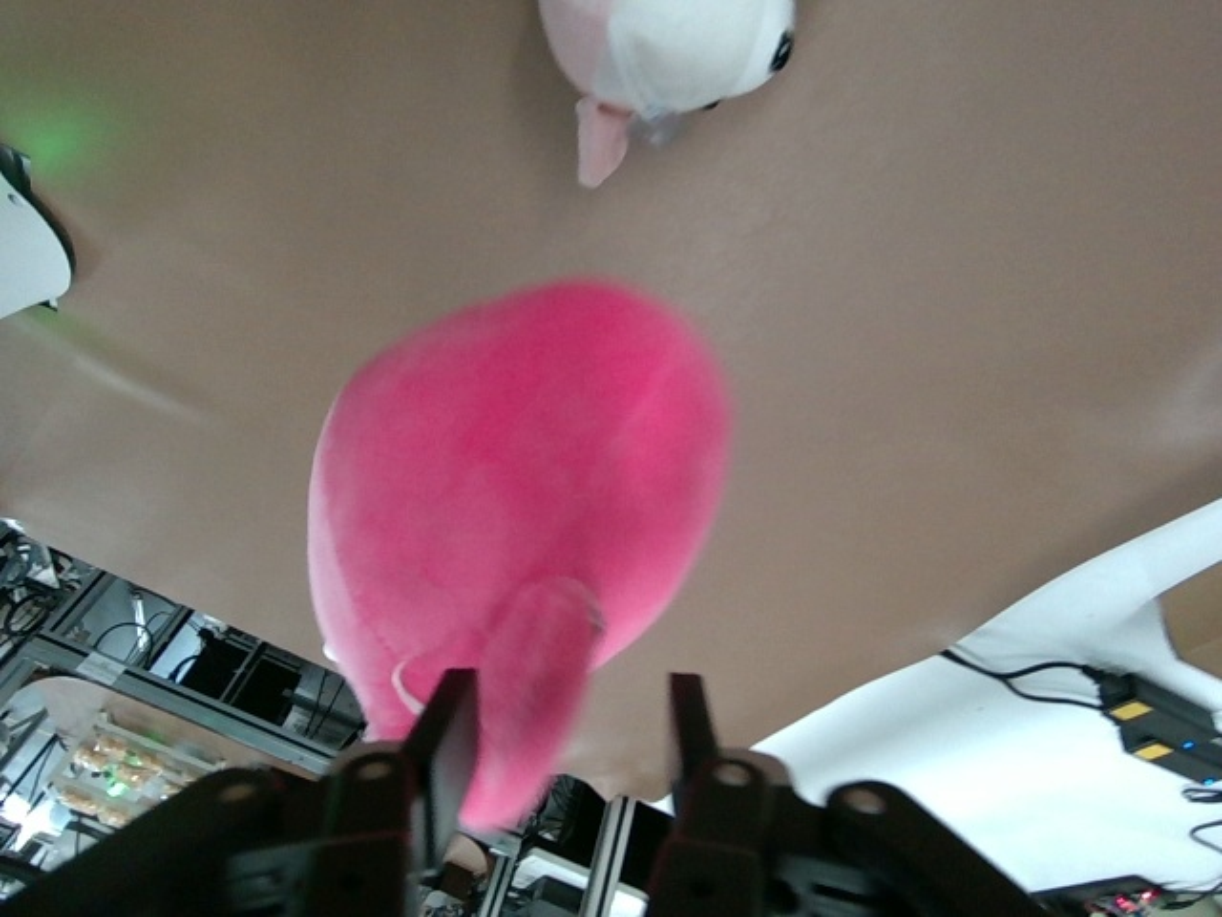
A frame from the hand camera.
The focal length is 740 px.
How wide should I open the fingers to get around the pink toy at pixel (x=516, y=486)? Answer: Looks like 11.9cm.
